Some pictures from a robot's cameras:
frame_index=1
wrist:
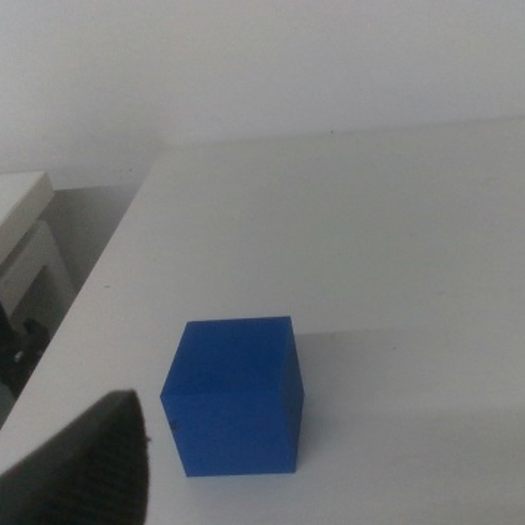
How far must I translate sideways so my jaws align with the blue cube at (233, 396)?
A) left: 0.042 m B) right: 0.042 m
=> A)
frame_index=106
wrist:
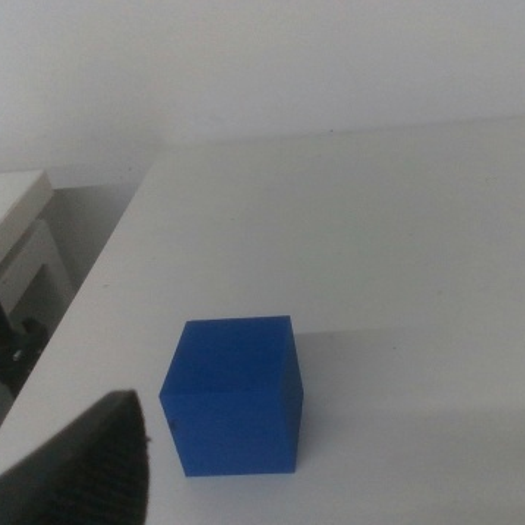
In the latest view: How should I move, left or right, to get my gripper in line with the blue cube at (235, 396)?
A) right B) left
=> B)
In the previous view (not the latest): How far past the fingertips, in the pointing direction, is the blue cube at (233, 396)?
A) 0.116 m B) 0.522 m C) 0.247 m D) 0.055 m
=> A)
